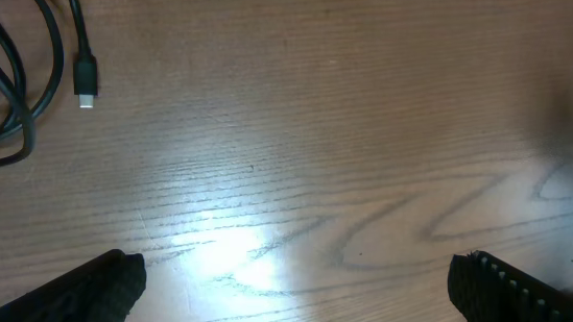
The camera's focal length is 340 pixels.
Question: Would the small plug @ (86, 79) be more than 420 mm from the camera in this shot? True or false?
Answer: false

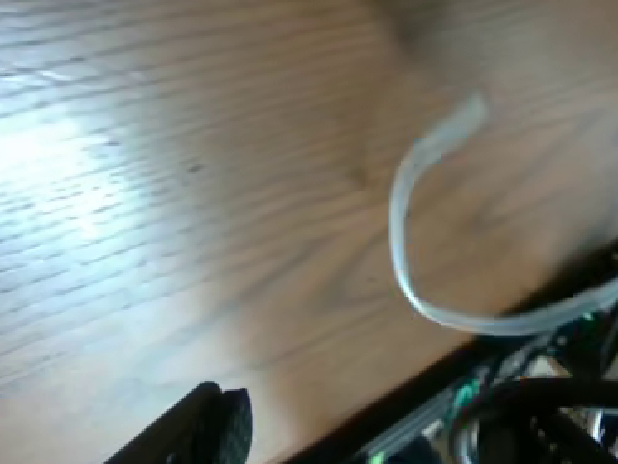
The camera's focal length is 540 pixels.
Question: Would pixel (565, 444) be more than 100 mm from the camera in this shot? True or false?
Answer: false

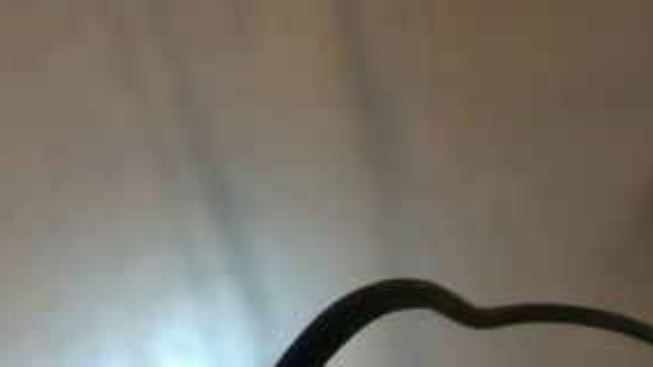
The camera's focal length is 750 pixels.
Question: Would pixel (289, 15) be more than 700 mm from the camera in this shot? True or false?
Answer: false

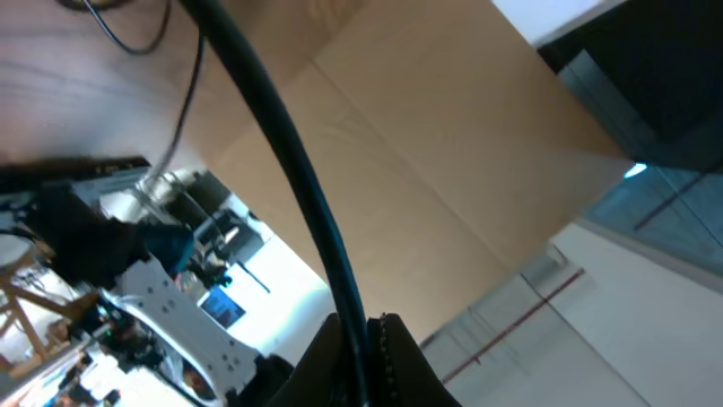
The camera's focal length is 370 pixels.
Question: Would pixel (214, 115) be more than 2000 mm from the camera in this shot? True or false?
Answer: false

